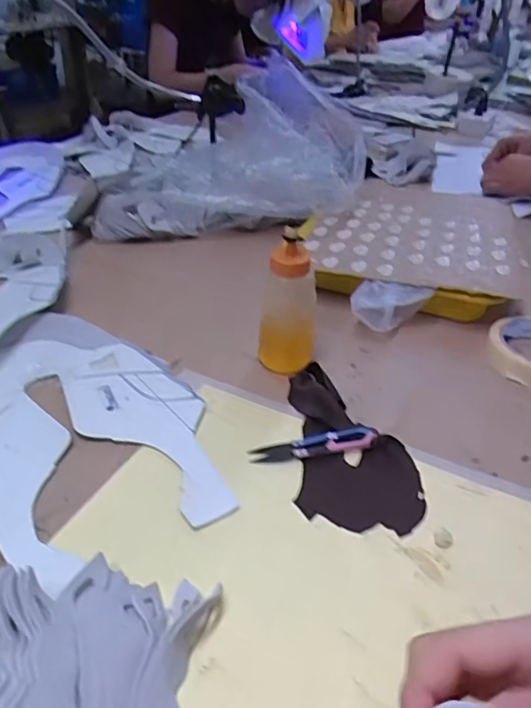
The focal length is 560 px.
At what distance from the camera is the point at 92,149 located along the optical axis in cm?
108.6

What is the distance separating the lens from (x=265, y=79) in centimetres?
80.2

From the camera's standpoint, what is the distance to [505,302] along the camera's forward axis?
55.1 cm

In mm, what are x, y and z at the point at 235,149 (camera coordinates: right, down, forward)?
(-41, -281, 762)

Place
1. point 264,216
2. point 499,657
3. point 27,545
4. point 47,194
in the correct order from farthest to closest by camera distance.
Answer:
point 47,194 → point 264,216 → point 27,545 → point 499,657

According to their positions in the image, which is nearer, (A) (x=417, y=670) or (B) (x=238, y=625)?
(A) (x=417, y=670)

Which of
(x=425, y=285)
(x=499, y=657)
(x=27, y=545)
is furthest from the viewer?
(x=425, y=285)

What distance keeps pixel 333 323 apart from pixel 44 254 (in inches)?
13.70

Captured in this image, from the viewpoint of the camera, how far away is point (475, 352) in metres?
0.546

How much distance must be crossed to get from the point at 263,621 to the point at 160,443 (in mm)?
161

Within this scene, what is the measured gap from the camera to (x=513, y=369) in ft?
1.655

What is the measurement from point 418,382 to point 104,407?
278mm

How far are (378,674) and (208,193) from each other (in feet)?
1.887

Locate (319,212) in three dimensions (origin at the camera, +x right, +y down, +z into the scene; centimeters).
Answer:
(6.8, -18.0, 70.6)

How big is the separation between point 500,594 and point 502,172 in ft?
2.717

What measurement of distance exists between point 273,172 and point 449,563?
0.497m

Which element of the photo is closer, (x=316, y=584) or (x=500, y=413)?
(x=316, y=584)

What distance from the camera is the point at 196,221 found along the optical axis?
2.399 feet

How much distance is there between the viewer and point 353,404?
1.557 feet

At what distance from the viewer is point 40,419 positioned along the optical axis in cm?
44.8

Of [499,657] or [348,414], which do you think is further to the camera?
[348,414]

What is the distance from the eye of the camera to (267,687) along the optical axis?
29.4 centimetres

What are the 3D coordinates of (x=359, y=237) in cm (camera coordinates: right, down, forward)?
(11.1, -13.8, 65.9)
